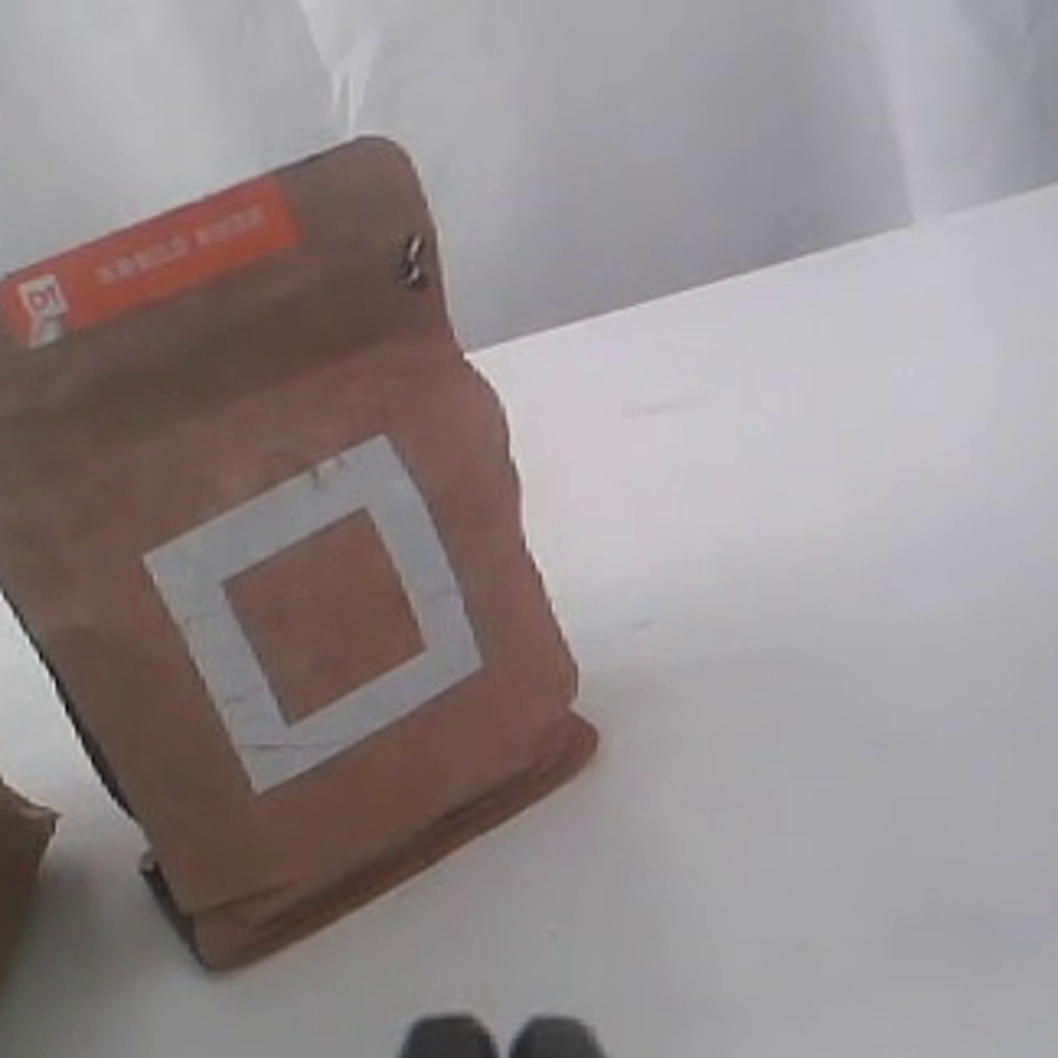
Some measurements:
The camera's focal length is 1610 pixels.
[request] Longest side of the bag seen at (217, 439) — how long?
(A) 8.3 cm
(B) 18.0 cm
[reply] B
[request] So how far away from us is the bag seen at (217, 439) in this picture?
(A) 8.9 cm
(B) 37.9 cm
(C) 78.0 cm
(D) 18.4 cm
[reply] B
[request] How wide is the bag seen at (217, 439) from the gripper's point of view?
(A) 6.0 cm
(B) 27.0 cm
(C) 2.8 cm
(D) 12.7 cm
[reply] D
